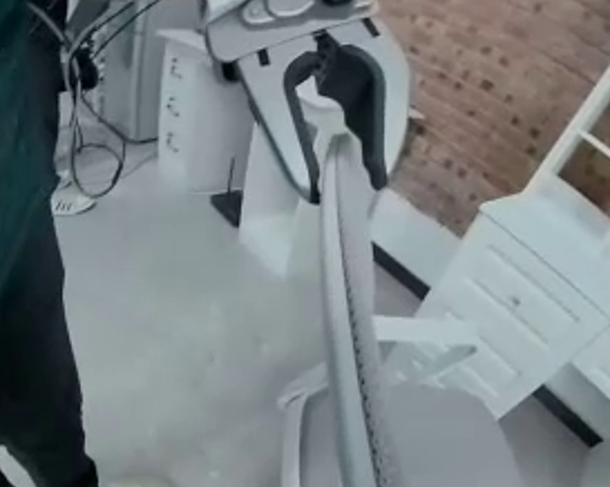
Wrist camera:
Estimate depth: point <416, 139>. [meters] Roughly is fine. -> 1.49
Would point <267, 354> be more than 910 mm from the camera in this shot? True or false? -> True
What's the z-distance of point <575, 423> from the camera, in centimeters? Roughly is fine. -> 105
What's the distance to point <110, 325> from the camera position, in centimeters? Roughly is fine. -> 116
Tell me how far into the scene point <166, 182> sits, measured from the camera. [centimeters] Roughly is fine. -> 192
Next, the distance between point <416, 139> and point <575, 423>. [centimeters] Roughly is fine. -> 153
